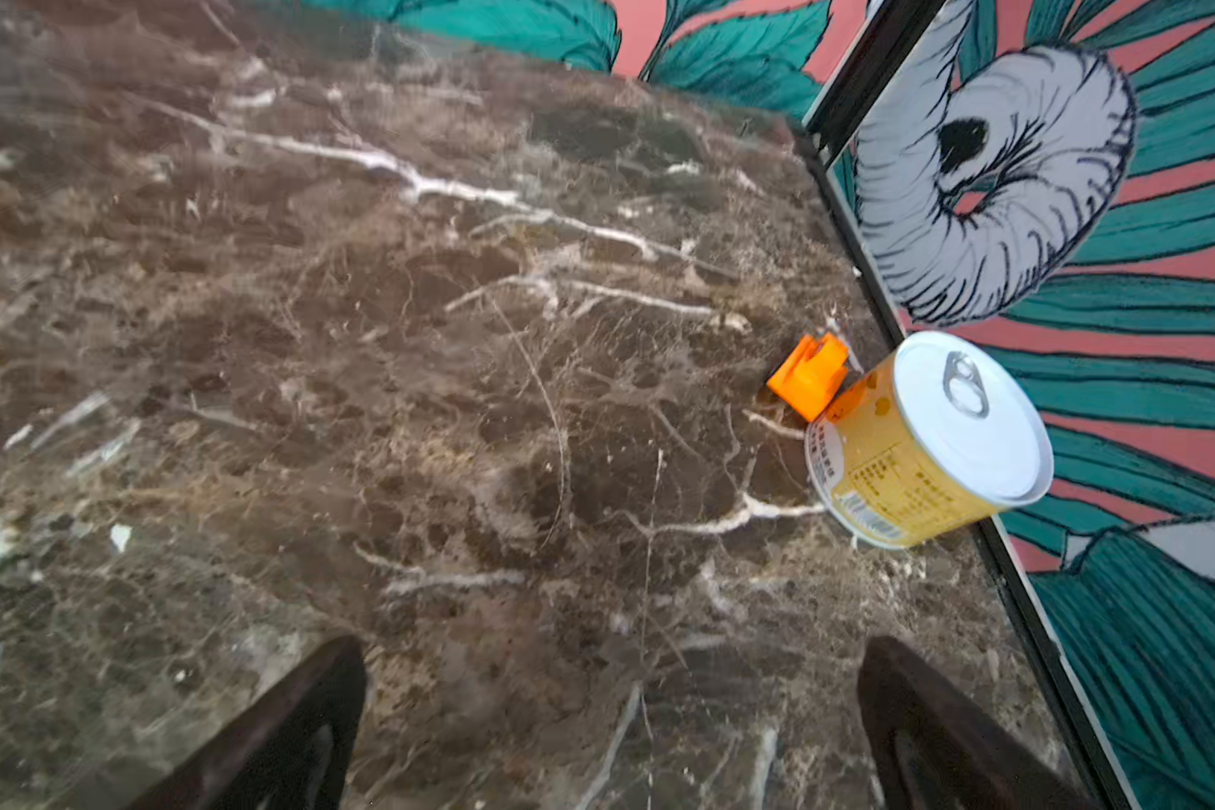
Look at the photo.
1. One statement says the orange block @ [810, 376] is right of the image centre; another says it is left. Which should be accepted, the first or the second?
the first
2. If you cut the picture in two and binned the half with the orange block @ [810, 376], which half, left or right, did you bin?
right
